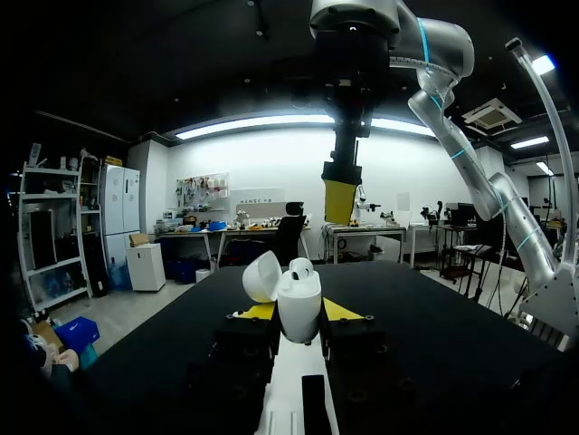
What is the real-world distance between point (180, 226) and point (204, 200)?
25.33 inches

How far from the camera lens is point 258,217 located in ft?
10.23

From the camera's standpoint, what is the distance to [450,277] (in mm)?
2107

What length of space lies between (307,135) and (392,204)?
1930mm

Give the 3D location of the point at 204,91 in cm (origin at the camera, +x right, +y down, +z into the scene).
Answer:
(-174.4, -240.0, 239.3)

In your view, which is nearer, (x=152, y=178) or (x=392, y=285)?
(x=392, y=285)

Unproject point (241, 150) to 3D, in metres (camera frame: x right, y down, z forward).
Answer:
(-1.109, -1.386, 3.108)

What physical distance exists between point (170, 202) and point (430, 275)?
479.4 cm

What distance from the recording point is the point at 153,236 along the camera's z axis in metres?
2.65

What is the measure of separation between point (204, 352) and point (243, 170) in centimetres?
325.7

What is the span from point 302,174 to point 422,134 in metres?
2.72

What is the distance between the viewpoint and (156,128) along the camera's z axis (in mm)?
2529

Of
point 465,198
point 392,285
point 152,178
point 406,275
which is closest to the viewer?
point 392,285

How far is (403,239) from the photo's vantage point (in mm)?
2255

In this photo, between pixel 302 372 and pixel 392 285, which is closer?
pixel 302 372

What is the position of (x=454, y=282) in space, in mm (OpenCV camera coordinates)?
(2060, 734, 1912)

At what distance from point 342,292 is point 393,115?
11.163ft

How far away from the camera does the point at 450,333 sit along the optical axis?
20.8cm

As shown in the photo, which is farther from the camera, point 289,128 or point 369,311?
point 289,128

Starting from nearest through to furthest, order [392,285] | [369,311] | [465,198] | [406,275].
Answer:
[369,311]
[392,285]
[406,275]
[465,198]

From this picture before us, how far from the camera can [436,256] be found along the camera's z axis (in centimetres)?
302.0

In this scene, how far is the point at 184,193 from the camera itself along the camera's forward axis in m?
3.10

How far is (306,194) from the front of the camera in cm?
312.4
